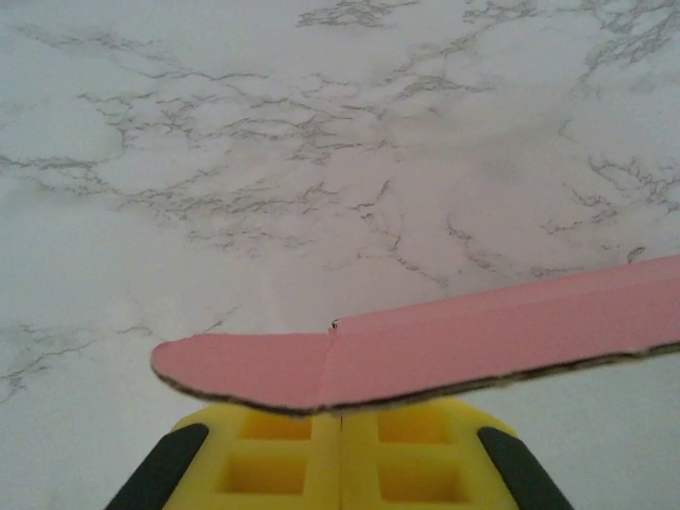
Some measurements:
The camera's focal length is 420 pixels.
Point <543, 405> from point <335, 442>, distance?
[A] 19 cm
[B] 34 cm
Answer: [A]
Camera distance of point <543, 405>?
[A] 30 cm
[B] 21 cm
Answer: [B]
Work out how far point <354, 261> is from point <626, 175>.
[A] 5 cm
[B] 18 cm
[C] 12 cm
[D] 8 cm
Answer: [B]
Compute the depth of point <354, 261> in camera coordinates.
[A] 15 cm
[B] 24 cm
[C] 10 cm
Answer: [B]
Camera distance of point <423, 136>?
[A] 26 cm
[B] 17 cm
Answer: [A]
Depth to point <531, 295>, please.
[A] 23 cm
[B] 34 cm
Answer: [A]
